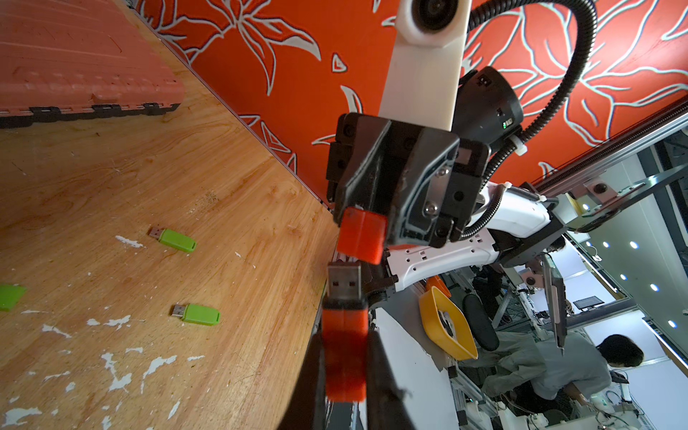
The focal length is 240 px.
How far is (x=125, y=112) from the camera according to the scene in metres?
0.37

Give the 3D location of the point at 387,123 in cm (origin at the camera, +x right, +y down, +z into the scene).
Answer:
(2.4, -4.9, 14.9)

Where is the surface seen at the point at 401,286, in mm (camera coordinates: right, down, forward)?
(104, 143, 468)

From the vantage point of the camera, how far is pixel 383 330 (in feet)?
1.95

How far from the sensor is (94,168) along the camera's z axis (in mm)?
314

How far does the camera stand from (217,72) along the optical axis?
2.092 ft

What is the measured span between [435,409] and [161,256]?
663 mm

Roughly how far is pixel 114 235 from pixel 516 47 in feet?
2.57

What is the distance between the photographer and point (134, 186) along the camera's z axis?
33.9 centimetres

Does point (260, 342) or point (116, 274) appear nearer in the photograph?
point (116, 274)

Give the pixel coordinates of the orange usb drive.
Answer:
[344, 334]

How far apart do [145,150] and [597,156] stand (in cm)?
95.8

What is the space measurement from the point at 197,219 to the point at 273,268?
0.484 ft

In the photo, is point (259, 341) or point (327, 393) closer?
point (327, 393)

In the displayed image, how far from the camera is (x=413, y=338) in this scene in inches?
26.84

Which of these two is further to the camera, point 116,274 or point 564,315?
point 564,315

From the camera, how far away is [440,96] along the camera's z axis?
0.511 ft

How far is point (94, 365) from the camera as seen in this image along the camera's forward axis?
23.0 centimetres
